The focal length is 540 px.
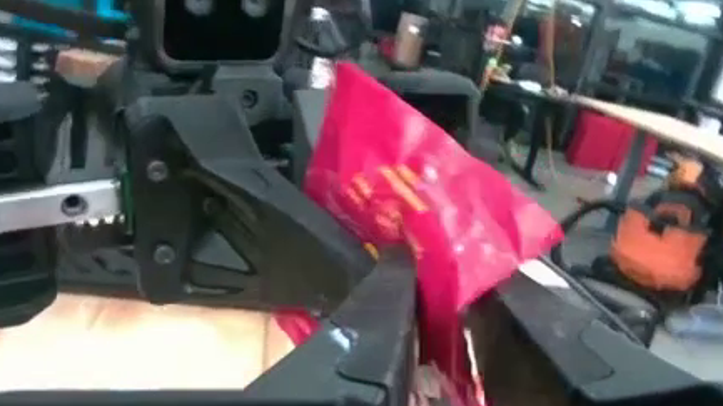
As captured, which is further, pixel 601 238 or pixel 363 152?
pixel 601 238

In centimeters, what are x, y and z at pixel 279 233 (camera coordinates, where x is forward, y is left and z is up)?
(12.8, 1.9, -0.7)

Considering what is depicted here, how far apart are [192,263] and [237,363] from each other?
304 millimetres

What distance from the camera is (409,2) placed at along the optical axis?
376.6 cm

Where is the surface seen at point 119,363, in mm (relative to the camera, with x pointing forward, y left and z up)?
(413, 176, -117)

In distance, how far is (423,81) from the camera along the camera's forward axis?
0.20 m

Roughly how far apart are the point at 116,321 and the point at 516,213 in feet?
1.45

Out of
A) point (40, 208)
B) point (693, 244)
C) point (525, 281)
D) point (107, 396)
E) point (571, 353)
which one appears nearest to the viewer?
point (107, 396)

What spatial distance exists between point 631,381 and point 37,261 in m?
0.16

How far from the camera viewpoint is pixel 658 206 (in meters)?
2.73

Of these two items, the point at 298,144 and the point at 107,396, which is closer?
the point at 107,396

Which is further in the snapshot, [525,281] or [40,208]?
[40,208]

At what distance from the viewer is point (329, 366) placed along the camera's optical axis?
63 millimetres

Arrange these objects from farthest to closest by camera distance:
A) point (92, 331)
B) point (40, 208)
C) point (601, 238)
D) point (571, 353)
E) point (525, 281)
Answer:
point (601, 238) > point (92, 331) > point (40, 208) > point (525, 281) > point (571, 353)

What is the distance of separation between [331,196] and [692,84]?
5.33 metres

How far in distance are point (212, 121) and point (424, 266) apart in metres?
0.08

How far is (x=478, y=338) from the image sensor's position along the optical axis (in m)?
0.10

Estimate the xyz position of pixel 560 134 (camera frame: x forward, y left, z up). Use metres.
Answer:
(4.578, -1.729, 0.596)

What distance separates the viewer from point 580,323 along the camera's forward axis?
0.07 meters

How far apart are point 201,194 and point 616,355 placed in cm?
11.7

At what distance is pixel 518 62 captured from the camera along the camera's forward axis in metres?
4.06

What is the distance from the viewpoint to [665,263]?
2.63 m

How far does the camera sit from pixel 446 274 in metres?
0.09
